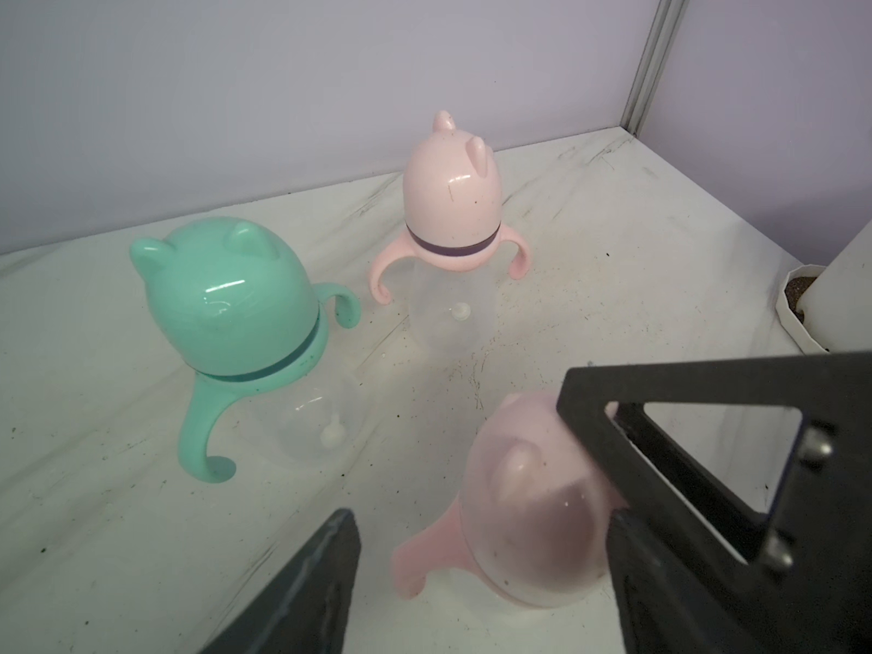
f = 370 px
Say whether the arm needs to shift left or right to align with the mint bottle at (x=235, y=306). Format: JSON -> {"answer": "left"}
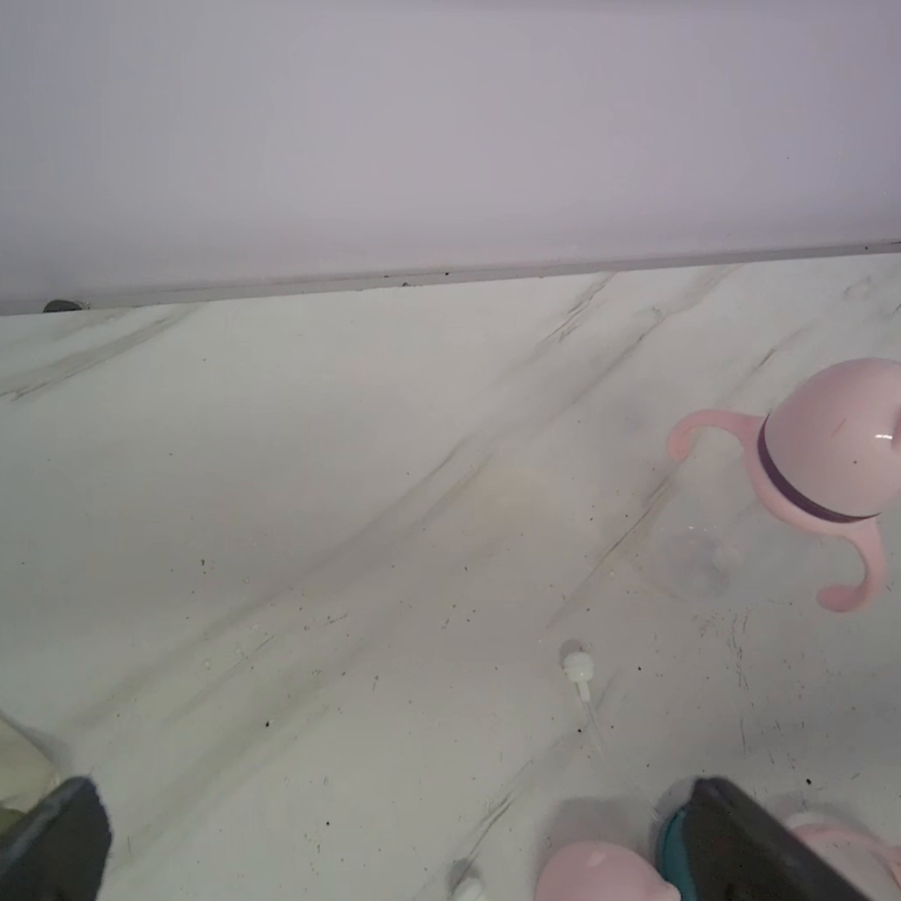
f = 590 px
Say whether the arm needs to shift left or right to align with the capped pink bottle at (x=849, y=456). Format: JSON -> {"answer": "right"}
